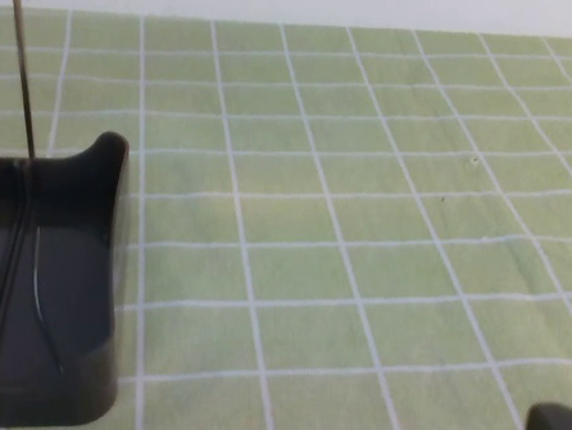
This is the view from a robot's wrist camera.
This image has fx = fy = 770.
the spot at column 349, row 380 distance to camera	32 centimeters
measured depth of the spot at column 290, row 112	49 centimeters
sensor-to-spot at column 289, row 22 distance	59 centimeters
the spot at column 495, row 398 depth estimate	32 centimeters
